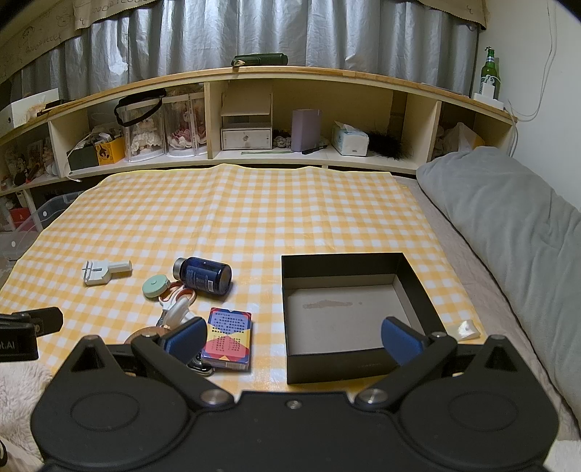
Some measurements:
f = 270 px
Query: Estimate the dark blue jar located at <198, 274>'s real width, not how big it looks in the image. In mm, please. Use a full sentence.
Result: The real-world width of the dark blue jar located at <198, 274> is close to 50 mm.
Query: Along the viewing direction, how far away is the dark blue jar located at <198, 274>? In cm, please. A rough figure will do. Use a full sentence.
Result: The dark blue jar located at <198, 274> sits 40 cm from the camera.
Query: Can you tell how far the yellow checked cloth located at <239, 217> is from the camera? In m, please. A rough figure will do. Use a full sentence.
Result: The yellow checked cloth located at <239, 217> has a depth from the camera of 0.59 m.
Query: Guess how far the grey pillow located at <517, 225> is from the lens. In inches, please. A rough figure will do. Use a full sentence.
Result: The grey pillow located at <517, 225> sits 17 in from the camera.
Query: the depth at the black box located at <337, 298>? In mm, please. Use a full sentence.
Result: The black box located at <337, 298> has a depth from the camera of 418 mm.
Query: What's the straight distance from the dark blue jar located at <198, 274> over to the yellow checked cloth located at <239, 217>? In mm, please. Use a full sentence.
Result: Measured in 3D, the distance from the dark blue jar located at <198, 274> to the yellow checked cloth located at <239, 217> is 220 mm.
